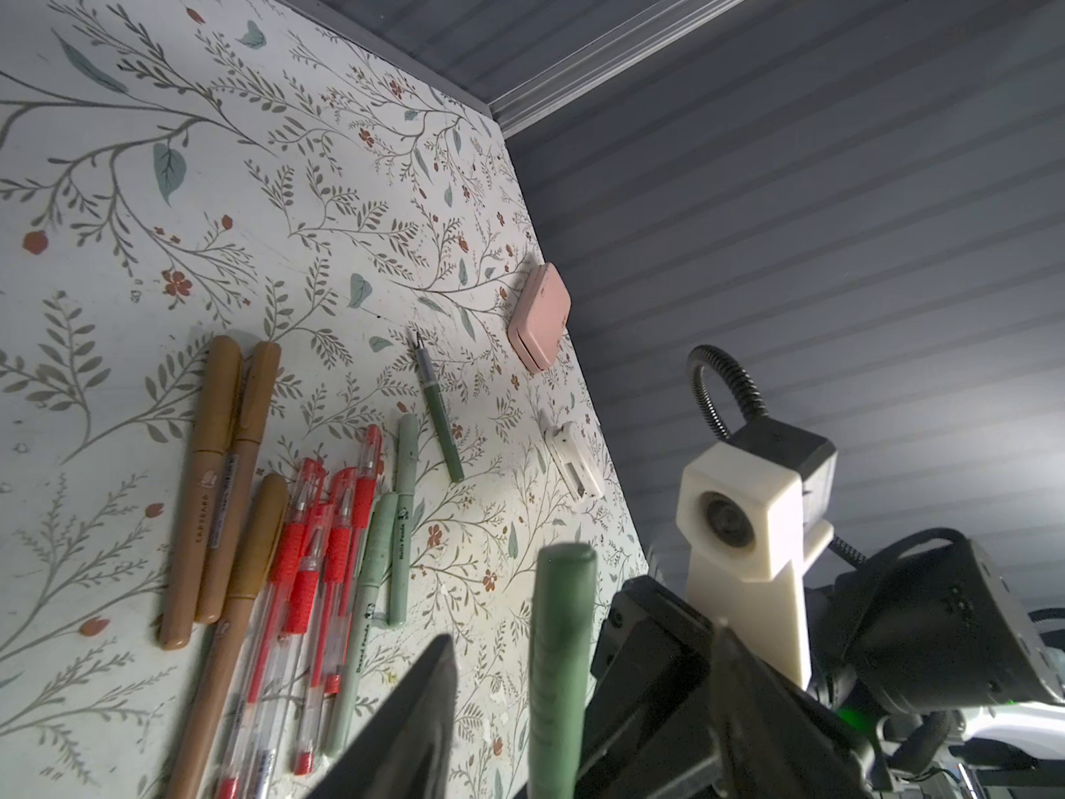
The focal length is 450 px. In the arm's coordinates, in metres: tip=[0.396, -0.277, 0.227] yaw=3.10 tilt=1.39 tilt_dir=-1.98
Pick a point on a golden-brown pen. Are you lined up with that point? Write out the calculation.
Golden-brown pen: at (211, 431)
Where the gripper would land if it went straight down: (94, 717)
Error right in the picture ~ -0.020 m (as if seen from straight overhead; perspective puts the point's pixel right of the landing spot)
Error up in the picture ~ 0.105 m
Picture right, in the arm's axes = (cos(yaw), sin(yaw)) = (cos(3.10), sin(3.10)) = (-0.999, 0.042)
Picture up, in the arm's axes = (-sin(yaw), cos(yaw)) = (-0.042, -0.999)
Move = error right * picture right + error up * picture up = -0.020 * (-0.999, 0.042) + 0.105 * (-0.042, -0.999) = (0.016, -0.106) m
Goal = tip + move = (0.396, -0.277) + (0.016, -0.106) = (0.412, -0.383) m
Length of the move = sqrt(0.016**2 + (-0.106)**2) = 0.107 m
Lined up (within 0.02 m)? 0.107 >= 0.02, so no
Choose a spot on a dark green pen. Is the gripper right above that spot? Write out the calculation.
Dark green pen: at (415, 337)
Where the gripper would land if it went straight down: (94, 717)
Error right in the picture ~ 0.072 m
Error up in the picture ~ 0.259 m
Picture right, in the arm's axes = (cos(yaw), sin(yaw)) = (cos(3.10), sin(3.10)) = (-0.999, 0.042)
Picture up, in the arm's axes = (-sin(yaw), cos(yaw)) = (-0.042, -0.999)
Move = error right * picture right + error up * picture up = 0.072 * (-0.999, 0.042) + 0.259 * (-0.042, -0.999) = (-0.083, -0.256) m
Goal = tip + move = (0.396, -0.277) + (-0.083, -0.256) = (0.313, -0.533) m
Length of the move = sqrt((-0.083)**2 + (-0.256)**2) = 0.269 m
Lined up (within 0.02 m)? 0.269 >= 0.02, so no
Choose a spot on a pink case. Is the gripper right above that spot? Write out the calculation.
Pink case: at (535, 331)
Where the gripper would land if it went straight down: (94, 717)
Error right in the picture ~ 0.193 m
Error up in the picture ~ 0.367 m
Picture right, in the arm's axes = (cos(yaw), sin(yaw)) = (cos(3.10), sin(3.10)) = (-0.999, 0.042)
Picture up, in the arm's axes = (-sin(yaw), cos(yaw)) = (-0.042, -0.999)
Move = error right * picture right + error up * picture up = 0.193 * (-0.999, 0.042) + 0.367 * (-0.042, -0.999) = (-0.208, -0.359) m
Goal = tip + move = (0.396, -0.277) + (-0.208, -0.359) = (0.188, -0.636) m
Length of the move = sqrt((-0.208)**2 + (-0.359)**2) = 0.415 m
Lined up (within 0.02 m)? 0.415 >= 0.02, so no
